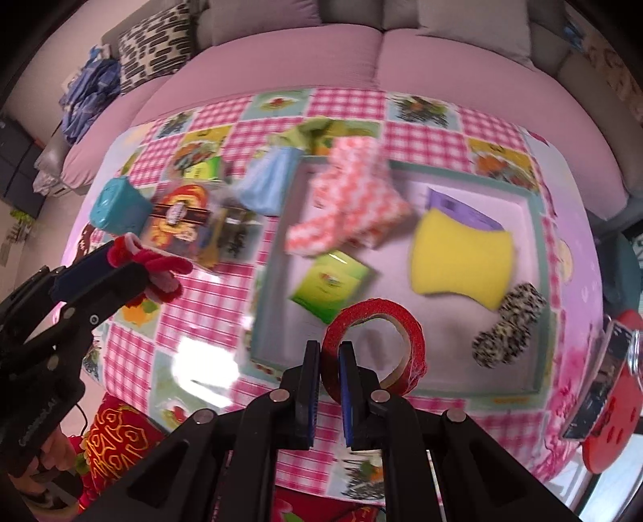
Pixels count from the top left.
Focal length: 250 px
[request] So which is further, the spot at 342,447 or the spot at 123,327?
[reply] the spot at 123,327
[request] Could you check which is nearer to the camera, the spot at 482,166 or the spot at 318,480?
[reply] the spot at 318,480
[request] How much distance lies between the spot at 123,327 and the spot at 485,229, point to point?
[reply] ~19.4 inches
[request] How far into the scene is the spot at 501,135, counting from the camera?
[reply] ~10.7 inches
